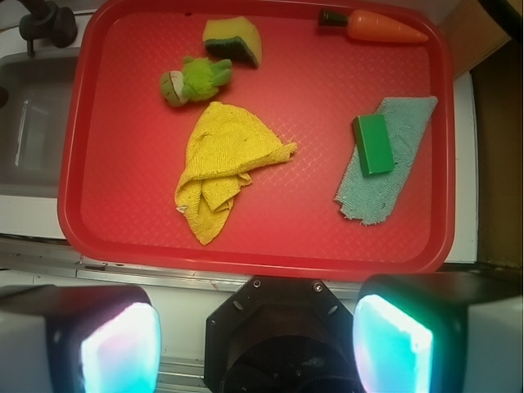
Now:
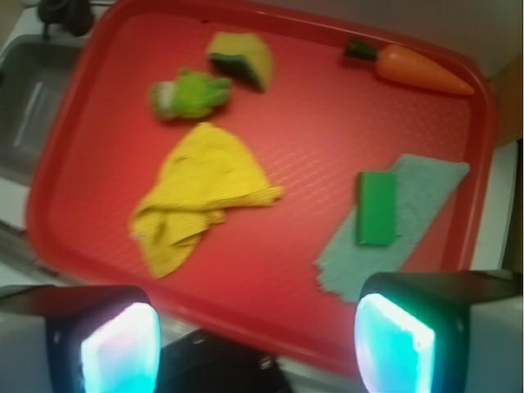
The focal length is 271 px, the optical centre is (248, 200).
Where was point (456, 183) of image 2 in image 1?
[430, 113]
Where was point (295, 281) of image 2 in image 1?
[321, 219]
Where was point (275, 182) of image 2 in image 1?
[287, 141]
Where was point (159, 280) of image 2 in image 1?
[207, 245]
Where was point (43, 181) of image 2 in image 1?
[70, 185]
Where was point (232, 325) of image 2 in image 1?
[280, 267]
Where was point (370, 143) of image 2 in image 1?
[356, 94]
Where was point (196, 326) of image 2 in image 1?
[249, 276]
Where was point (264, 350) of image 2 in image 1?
[311, 280]
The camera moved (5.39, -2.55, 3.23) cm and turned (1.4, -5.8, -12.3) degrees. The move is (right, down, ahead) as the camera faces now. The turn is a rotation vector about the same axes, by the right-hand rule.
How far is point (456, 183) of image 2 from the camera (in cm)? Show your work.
Match in image 1: (430, 113)
Lens distortion: too large to triangulate
Depth by eye ≈ 22.2 cm
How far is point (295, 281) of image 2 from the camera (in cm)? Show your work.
Match in image 1: (321, 219)
Lens distortion: small
With the camera's turn undone = (321, 219) rotated by (-1.4, 5.8, 12.3) degrees = (345, 245)
Parallax in x = 345 - 295 = 50 px
Pixels from centre = 345 - 248 = 97 px
Depth = (focal length * move right - pixels from centre * move ahead) / parallax = (271 * 5.39 - 97 * 3.23) / 50 = (1460.69 - 313.31) / 50 = 1147.38 / 50 = 22.9 cm
